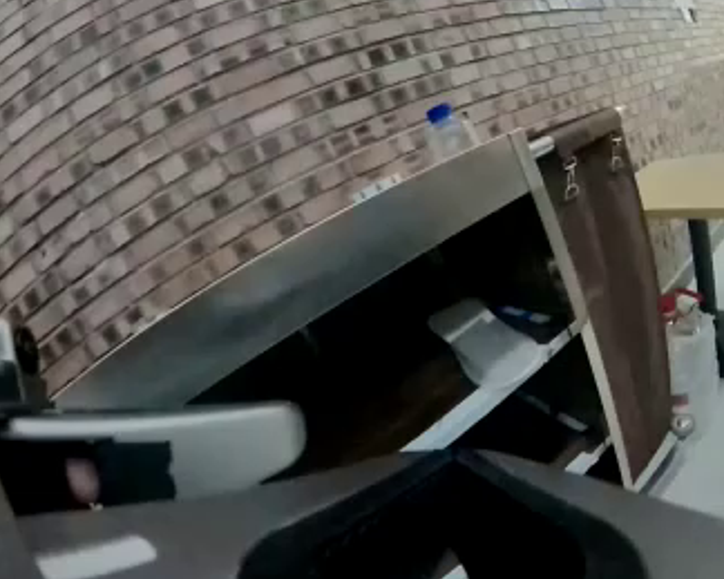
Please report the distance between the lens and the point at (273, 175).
Approx. 80.2 cm
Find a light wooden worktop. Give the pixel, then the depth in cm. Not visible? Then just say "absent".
(705, 182), 62.6 cm
